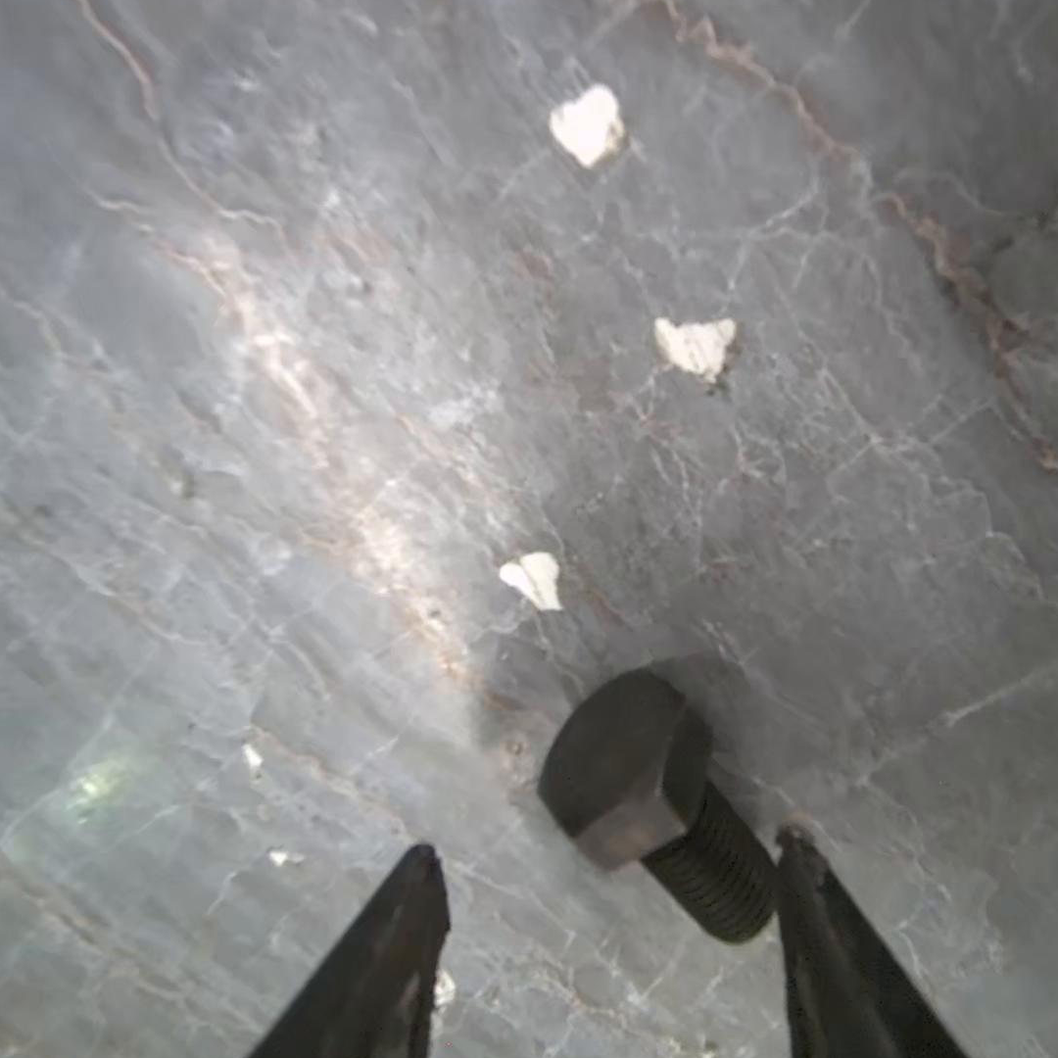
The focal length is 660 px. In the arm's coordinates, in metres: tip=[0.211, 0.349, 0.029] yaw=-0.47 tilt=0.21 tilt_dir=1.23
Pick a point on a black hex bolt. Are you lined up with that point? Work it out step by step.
Black hex bolt: pixel (670, 828)
Where the gripper would land: (624, 889)
Gap right in the picture ≈ 0.006 m
Gap up in the picture ≈ 0.013 m
Picture right, in the arm's axes = (cos(yaw), sin(yaw)) = (cos(-0.47), sin(-0.47)) = (0.892, -0.453)
Picture up, in the arm's axes = (-sin(yaw), cos(yaw)) = (0.453, 0.892)
Move = gap right · picture right + gap up · picture up = 0.006 · (0.892, -0.453) + 0.013 · (0.453, 0.892) = (0.011, 0.009) m
New position = tip + move = (0.211, 0.349) + (0.011, 0.009) = (0.222, 0.358) m
Length of the move = √(0.011² + 0.009²) = 0.014 m
Lined up (within 0.02 m)? 0.014 < 0.02, so yes
